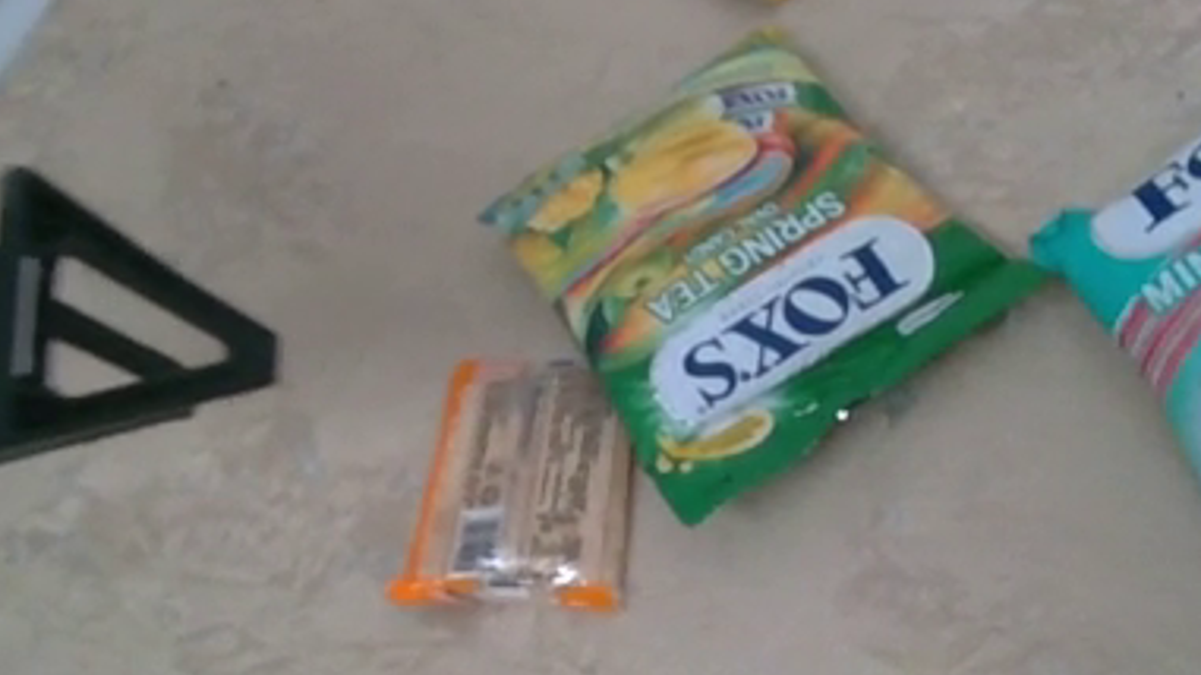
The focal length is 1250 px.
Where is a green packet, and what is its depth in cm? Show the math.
Pixel: (729, 279)
Edge pixels: (592, 368), (890, 162)
Apparent size = sqrt((890 - 592)**2 + (368 - 162)**2) = 362 px
Physical size ~ 12.1 cm
Depth = focal length * physical size / apparent size = 1250 * 12.1 / 362 = 41.8 cm
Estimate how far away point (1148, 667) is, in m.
0.34
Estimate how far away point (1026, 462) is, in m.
0.38
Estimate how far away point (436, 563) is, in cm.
41.6
